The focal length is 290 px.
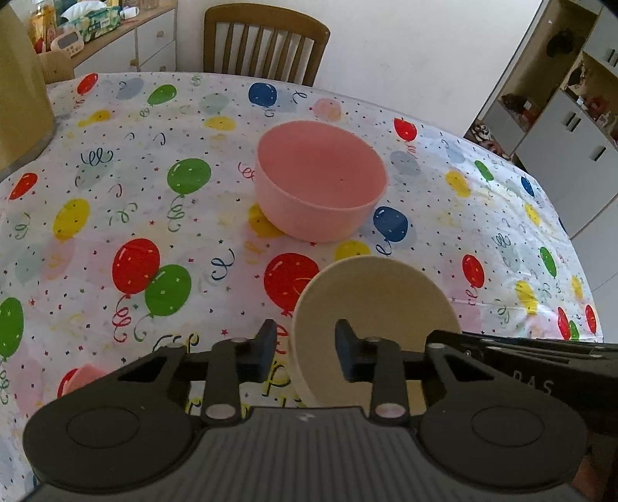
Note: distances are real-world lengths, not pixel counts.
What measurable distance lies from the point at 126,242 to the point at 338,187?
198 millimetres

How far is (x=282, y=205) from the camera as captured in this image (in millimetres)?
208

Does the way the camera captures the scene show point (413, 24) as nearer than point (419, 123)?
No

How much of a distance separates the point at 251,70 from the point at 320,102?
0.742 meters

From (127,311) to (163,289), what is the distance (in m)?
0.033

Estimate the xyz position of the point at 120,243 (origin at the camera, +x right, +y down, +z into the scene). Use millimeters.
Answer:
(-154, -11, 205)

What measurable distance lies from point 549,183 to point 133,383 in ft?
8.474

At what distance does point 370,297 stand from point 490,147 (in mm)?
2748

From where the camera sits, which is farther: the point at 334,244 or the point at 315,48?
the point at 315,48

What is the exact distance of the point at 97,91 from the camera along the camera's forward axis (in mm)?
298

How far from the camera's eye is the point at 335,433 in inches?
2.08

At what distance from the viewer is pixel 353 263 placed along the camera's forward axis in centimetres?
17.6

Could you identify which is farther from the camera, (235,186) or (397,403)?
(235,186)

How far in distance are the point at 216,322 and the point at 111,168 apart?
0.663 ft

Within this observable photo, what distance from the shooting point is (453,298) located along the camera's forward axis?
0.249 meters

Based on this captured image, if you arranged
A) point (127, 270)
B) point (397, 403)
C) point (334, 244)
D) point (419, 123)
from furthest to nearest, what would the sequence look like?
1. point (419, 123)
2. point (334, 244)
3. point (127, 270)
4. point (397, 403)

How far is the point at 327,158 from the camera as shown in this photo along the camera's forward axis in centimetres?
26.5

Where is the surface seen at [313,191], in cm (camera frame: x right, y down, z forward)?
(0.7, -6.2, 27.0)

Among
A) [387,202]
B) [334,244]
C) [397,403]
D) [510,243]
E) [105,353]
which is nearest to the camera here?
[397,403]

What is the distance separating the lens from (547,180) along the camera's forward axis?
164.0 centimetres

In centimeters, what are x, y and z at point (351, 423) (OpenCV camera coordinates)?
(1.0, 3.6, 5.5)

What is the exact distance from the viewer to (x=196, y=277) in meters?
0.207

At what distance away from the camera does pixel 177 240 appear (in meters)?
0.219
